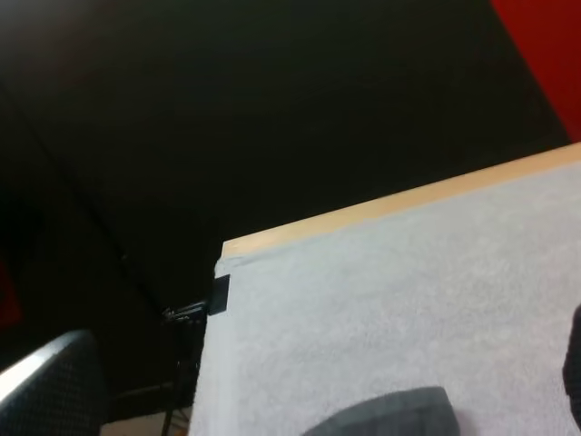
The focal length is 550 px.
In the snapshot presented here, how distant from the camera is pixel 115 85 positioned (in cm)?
109.2

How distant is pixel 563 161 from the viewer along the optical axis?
2.189 feet

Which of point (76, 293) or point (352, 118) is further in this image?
point (76, 293)

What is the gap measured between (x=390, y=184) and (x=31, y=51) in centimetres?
74.7

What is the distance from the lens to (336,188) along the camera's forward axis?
114.8 centimetres

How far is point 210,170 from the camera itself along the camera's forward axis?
3.842 ft

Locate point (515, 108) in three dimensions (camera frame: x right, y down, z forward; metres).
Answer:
(0.372, -0.208, 0.973)

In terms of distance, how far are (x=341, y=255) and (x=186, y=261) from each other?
2.424ft

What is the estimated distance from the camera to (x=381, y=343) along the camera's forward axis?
538 mm

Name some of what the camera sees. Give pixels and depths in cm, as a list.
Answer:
- table (381, 212): 70.6 cm

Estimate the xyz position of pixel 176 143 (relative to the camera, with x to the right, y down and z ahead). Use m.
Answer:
(-0.260, -0.173, 1.146)

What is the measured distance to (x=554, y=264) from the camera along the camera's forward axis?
546 millimetres

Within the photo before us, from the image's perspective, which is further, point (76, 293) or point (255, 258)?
point (76, 293)

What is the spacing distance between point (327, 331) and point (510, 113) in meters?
0.613

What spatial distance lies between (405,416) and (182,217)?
0.893 meters

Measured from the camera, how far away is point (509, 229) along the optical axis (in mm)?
606

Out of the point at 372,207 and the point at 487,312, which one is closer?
the point at 487,312

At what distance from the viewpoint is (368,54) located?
96.9 centimetres
